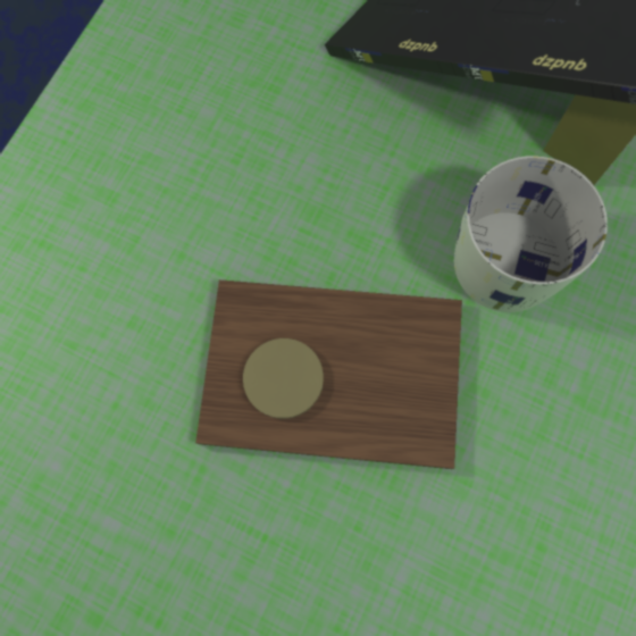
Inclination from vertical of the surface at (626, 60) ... 56°
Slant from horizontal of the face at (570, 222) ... 86°
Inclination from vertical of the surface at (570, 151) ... 0°
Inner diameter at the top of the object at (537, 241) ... 7.4 centimeters
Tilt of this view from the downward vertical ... 15°
